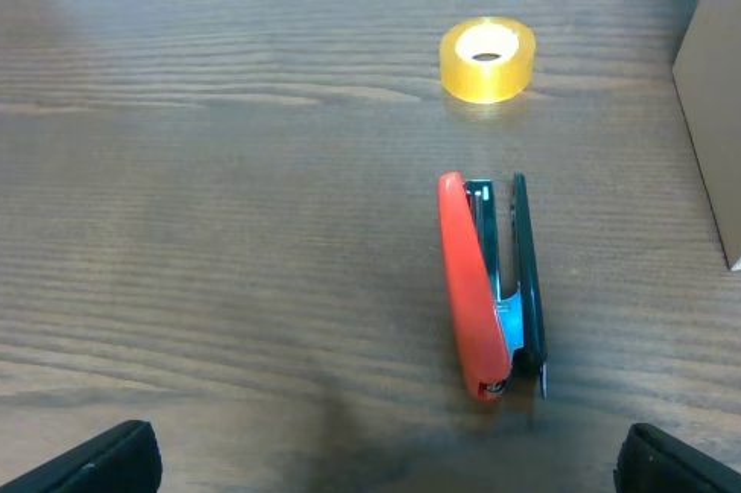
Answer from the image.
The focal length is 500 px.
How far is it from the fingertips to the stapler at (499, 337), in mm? 93 mm
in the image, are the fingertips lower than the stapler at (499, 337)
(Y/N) Y
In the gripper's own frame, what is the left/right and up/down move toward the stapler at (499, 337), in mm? right: 42 mm / down: 26 mm
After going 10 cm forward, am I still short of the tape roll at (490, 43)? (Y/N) Y
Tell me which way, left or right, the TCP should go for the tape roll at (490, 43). right
